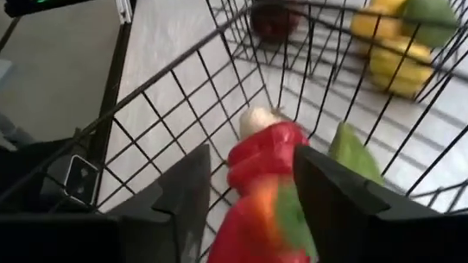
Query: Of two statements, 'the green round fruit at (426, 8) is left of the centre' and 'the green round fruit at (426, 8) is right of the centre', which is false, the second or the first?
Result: the first
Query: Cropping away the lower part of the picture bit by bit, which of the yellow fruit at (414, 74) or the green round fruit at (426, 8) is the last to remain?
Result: the green round fruit
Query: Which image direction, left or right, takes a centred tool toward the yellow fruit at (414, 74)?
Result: right
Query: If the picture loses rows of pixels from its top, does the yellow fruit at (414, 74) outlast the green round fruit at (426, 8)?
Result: yes
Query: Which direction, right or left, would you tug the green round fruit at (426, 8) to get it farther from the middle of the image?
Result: right
